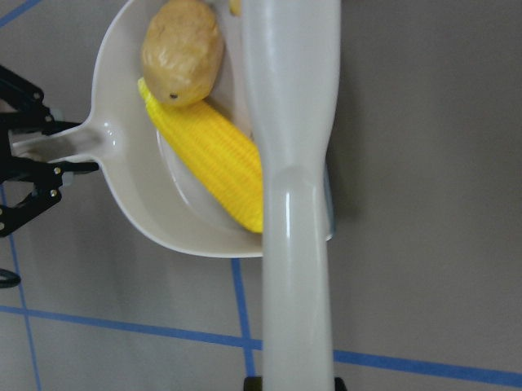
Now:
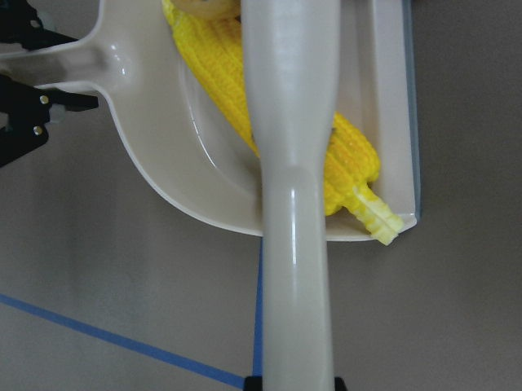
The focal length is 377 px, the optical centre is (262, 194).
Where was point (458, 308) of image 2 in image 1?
[370, 240]
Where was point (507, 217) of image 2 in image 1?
[385, 161]
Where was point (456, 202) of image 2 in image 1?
[348, 158]
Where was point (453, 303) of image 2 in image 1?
[366, 237]
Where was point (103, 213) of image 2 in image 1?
[117, 228]
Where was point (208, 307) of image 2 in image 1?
[202, 285]
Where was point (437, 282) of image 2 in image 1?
[351, 223]
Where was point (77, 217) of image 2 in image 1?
[100, 236]
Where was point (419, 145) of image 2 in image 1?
hidden
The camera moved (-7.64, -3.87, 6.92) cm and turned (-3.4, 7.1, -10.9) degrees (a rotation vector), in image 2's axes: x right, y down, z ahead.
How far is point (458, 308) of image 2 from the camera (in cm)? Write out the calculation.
In image 1: (370, 240)
Lens distortion: small
Without the rotation = (370, 240) rotated by (3.4, -7.1, 10.9) degrees = (313, 231)
Disparity in x = 313 - 458 = -145 px
Pixels from centre = 313 - 262 = 51 px
Depth = (focal length * move right - pixels from centre * move ahead) / disparity = (377 * (-7.64) - 51 * 6.92) / (-145) = (-2880.28 - 352.92) / (-145) = -3233.2 / (-145) = 22.3 cm
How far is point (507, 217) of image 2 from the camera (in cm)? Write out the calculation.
In image 1: (385, 161)
Lens distortion: small
Without the rotation = (385, 161) rotated by (3.4, -7.1, 10.9) degrees = (342, 159)
Disparity in x = 342 - 507 = -165 px
Pixels from centre = 342 - 262 = 80 px
Depth = (focal length * move right - pixels from centre * move ahead) / disparity = (377 * (-7.64) - 80 * 6.92) / (-165) = (-2880.28 - 553.6) / (-165) = -3433.88 / (-165) = 20.8 cm
